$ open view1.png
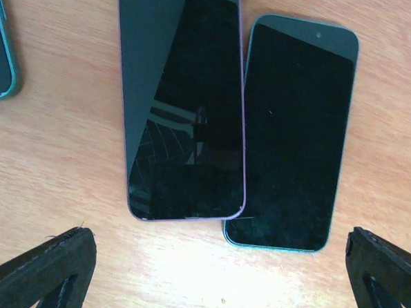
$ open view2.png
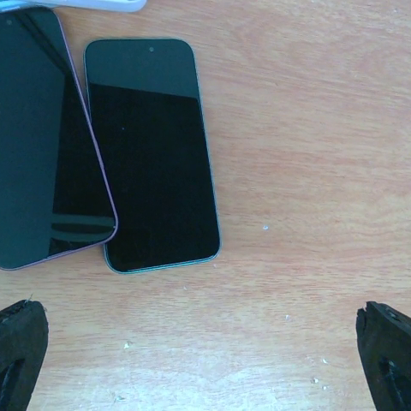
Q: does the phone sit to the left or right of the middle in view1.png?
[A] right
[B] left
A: A
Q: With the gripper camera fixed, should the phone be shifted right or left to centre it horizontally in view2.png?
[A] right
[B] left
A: A
